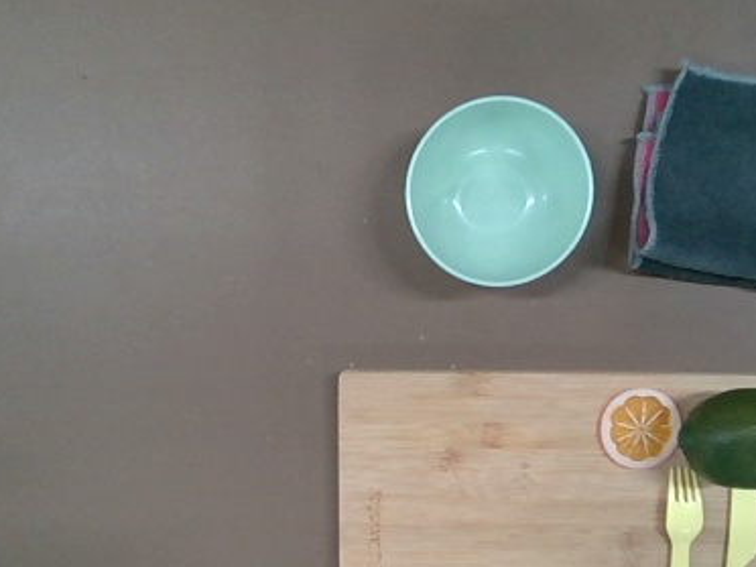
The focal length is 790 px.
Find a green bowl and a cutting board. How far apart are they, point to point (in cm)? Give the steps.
Green bowl: at (498, 173), depth: about 53.7 cm
Cutting board: at (498, 543), depth: about 57.4 cm
Gap across the image: about 26.0 cm
Depth gap = 57.4 - 53.7 = 3.7 cm
Distance = sqrt(gap across the image^2 + depth gap^2) = sqrt(26.0^2 + 3.7^2) = 26.3 cm
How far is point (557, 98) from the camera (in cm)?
54.4
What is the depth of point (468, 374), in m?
0.56
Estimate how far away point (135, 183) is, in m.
0.57
